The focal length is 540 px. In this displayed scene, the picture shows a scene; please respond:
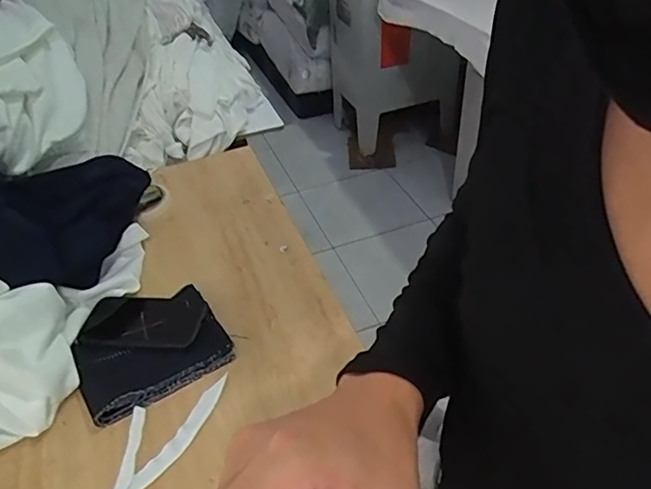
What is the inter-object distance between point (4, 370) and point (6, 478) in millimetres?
109

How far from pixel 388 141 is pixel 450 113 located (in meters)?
0.33

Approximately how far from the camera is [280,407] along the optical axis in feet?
1.96

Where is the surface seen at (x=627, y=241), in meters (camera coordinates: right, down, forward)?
(0.111, -0.001, 0.199)

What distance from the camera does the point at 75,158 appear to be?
2.765ft

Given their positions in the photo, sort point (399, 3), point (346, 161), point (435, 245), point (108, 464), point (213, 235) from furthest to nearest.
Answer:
point (346, 161) > point (399, 3) > point (213, 235) > point (108, 464) > point (435, 245)

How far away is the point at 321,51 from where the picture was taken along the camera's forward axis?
2.48 meters

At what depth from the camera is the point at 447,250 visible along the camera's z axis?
44.1 centimetres

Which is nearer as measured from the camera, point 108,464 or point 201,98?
point 108,464

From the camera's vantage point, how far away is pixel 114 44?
993mm

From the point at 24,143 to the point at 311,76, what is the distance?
1923mm

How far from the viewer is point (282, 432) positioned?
0.25m

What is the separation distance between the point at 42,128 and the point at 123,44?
289 mm

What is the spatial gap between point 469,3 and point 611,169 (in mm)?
1619

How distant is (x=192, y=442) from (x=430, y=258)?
0.32 meters

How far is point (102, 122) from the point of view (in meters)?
0.89

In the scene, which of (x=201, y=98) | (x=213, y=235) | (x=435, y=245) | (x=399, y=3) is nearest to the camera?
(x=435, y=245)

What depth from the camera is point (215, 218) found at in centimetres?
88.3

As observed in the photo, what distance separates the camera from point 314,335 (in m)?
0.67

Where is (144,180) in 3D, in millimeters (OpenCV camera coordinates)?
(-276, -98, 826)

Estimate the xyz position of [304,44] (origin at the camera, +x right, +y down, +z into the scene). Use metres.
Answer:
(-0.093, -0.905, 2.450)

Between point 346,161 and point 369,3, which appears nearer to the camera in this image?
point 369,3

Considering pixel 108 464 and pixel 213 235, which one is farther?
pixel 213 235
